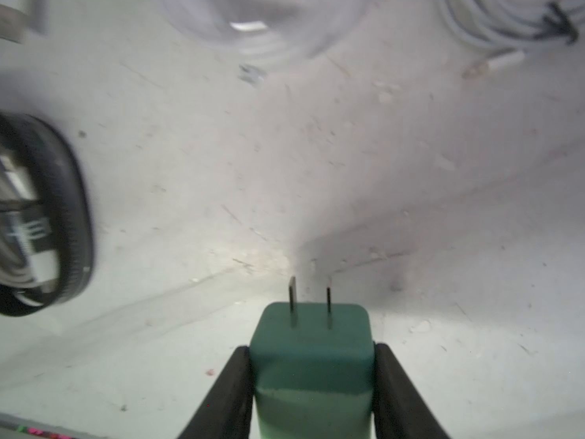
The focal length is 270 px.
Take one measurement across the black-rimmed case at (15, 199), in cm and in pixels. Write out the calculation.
Actual span: about 10.6 cm
Edge pixels: (15, 113), (15, 317)
Span in the image = 317 - 113 = 204 px
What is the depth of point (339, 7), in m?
0.107
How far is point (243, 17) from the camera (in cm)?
11.3
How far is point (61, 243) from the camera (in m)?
0.134
